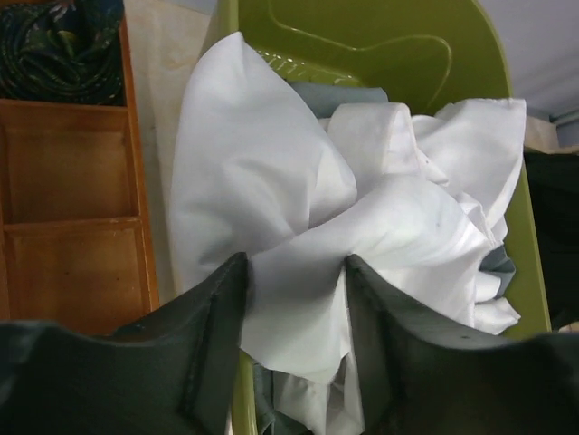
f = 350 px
Q: Relative to the wooden tray at column 77, row 260, is the camera's pointing error a leftward one?
A: no
Q: Is the part of the wooden tray at column 77, row 260 lost if only the left half of the frame is kept?
A: no
